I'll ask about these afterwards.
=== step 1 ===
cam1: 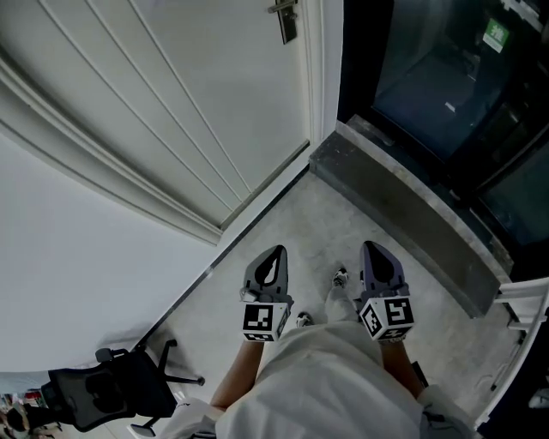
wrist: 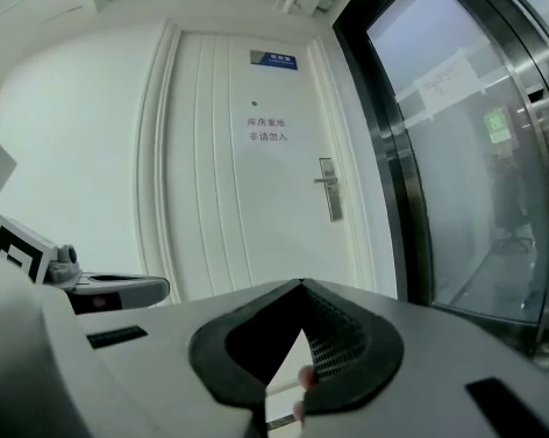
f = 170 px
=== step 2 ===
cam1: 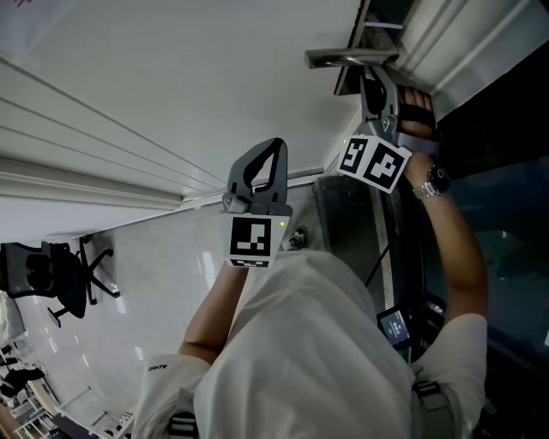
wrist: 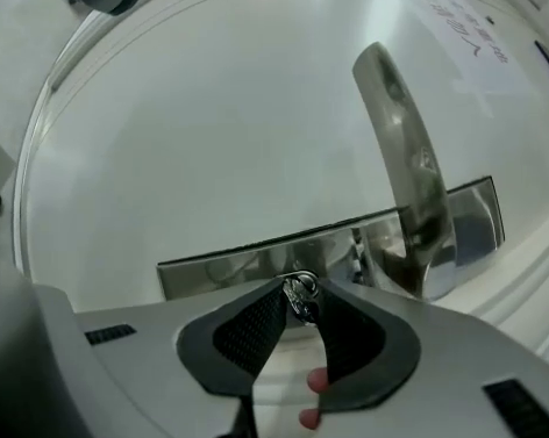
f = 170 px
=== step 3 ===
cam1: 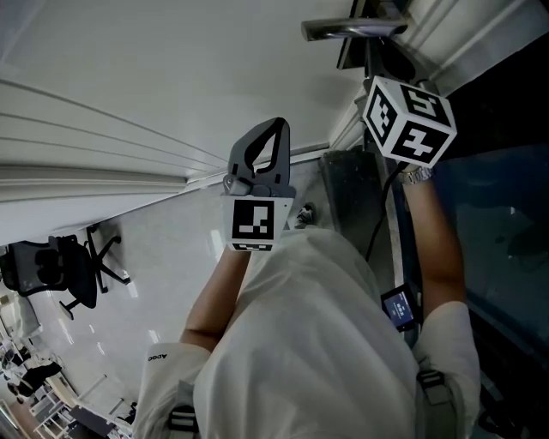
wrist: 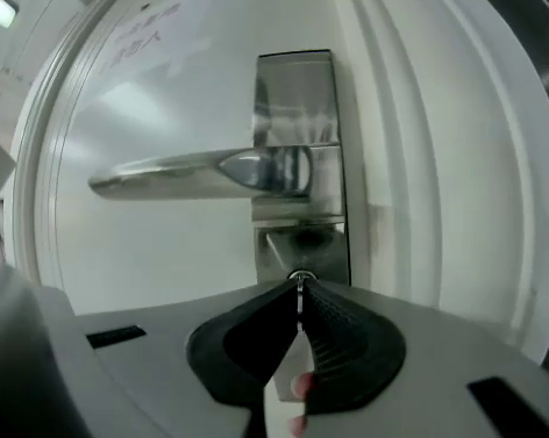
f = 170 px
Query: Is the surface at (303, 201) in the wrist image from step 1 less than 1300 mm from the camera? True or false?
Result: true
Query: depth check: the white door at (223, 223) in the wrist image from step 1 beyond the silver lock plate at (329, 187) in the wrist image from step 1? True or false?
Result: false
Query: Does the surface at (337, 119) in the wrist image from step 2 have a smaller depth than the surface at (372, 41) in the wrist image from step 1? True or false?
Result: true
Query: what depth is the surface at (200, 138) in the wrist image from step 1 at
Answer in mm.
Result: approximately 698 mm
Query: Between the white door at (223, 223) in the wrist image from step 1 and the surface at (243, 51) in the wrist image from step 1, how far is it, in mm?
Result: approximately 946 mm
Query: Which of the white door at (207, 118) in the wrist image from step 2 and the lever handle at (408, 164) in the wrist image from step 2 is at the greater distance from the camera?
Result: the white door
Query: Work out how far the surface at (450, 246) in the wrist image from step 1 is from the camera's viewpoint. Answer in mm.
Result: approximately 665 mm
